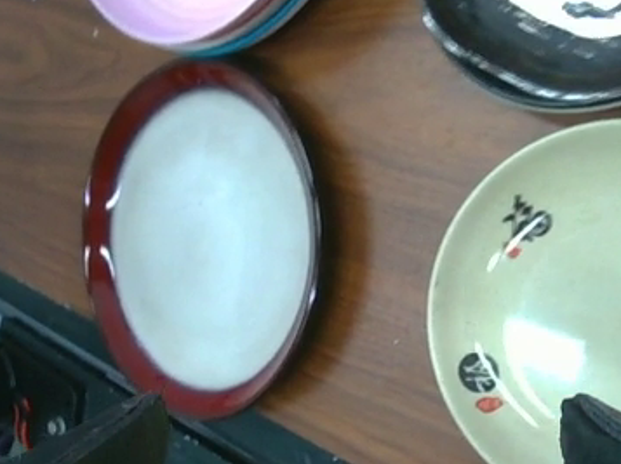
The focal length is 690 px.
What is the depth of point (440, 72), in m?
0.306
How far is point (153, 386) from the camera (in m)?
0.416
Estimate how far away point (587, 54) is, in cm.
24.4
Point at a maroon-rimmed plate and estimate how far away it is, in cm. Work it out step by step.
Location: (200, 219)
Edge pixels: (201, 61), (201, 417)
Apparent size = 417 - 61 = 356 px
Physical size: about 19.7 cm
Distance = focal length * physical size / apparent size = 690 * 19.7 / 356 = 38.2 cm
